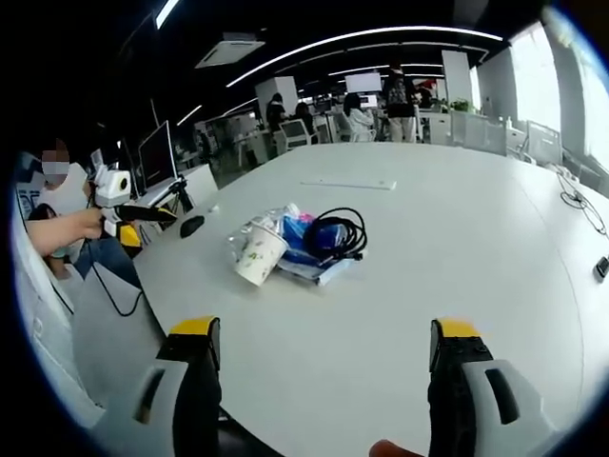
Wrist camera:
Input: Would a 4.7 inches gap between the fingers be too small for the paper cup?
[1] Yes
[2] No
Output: [2]
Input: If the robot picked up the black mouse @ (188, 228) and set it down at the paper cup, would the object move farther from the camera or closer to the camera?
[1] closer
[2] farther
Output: [1]
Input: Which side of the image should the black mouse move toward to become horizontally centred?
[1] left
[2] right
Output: [2]
